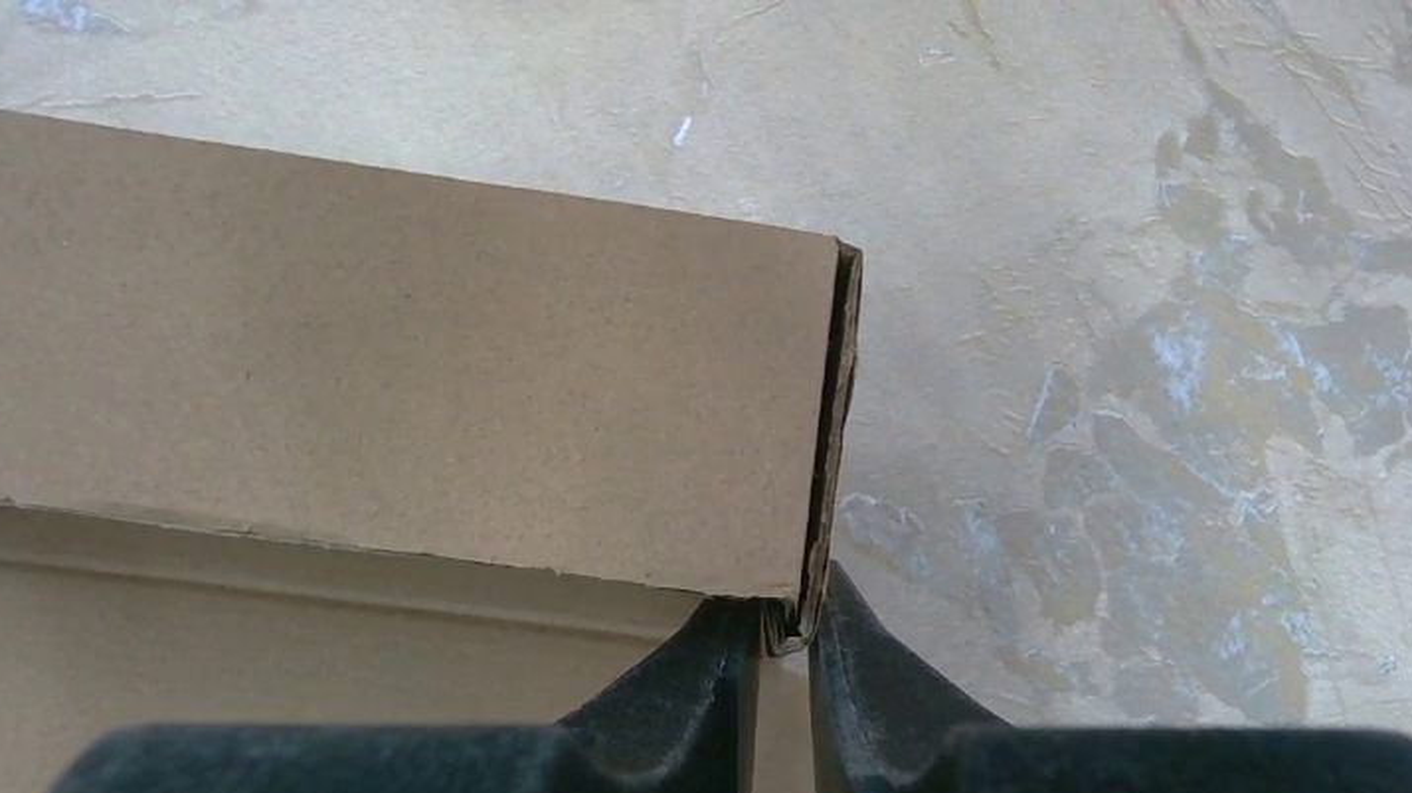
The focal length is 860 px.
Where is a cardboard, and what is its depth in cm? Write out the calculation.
Position in the image: (283, 347)
Endpoints: (349, 546), (407, 174)
Apparent size = √((407 − 349)² + (546 − 174)²) = 376 px
Real size ≈ 4.7 cm
Depth = focal length × real size / apparent size = 860 × 4.7 / 376 = 10.8 cm
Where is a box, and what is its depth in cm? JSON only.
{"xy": [382, 424], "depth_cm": 9.9}
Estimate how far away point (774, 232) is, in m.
0.11
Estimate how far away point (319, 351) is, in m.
0.10
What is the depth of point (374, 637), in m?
0.18
